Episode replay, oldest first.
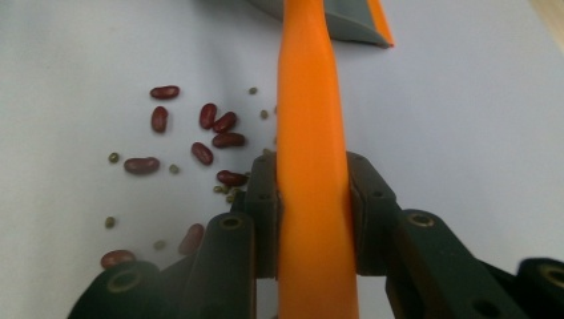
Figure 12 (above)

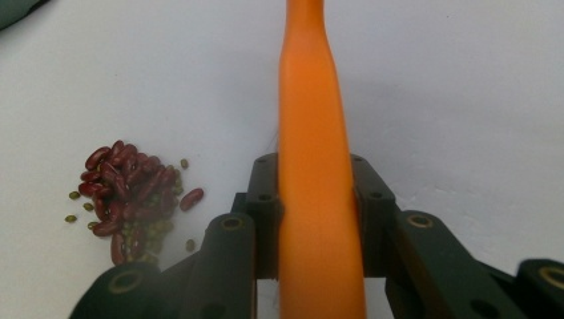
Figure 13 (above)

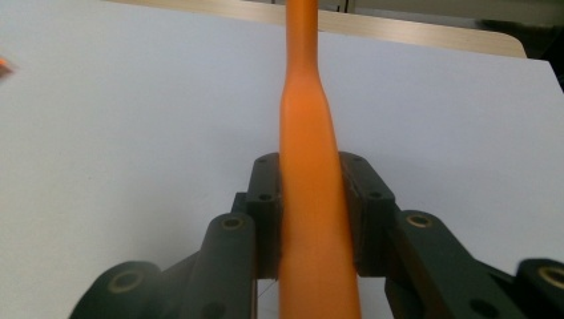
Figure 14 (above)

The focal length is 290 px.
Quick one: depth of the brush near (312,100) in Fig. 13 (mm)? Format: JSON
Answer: {"result_mm": 97}
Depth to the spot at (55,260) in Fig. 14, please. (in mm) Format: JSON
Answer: {"result_mm": 166}
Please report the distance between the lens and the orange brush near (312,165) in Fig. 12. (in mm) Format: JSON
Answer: {"result_mm": 82}
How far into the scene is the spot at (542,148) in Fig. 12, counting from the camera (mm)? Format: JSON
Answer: {"result_mm": 203}
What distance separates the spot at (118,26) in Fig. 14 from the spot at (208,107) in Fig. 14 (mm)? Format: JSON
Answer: {"result_mm": 206}
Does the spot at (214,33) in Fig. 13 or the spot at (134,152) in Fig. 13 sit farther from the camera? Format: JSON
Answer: {"result": "spot at (214,33) in Fig. 13"}
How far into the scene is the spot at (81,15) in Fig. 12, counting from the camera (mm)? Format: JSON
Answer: {"result_mm": 182}
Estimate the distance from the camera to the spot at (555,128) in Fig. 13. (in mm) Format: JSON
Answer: {"result_mm": 167}
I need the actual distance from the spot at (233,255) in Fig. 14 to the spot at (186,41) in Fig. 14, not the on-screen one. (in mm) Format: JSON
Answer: {"result_mm": 323}
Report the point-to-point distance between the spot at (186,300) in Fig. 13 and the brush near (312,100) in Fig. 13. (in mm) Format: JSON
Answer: {"result_mm": 70}
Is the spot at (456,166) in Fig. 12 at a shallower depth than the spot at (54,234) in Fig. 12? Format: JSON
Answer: {"result": false}
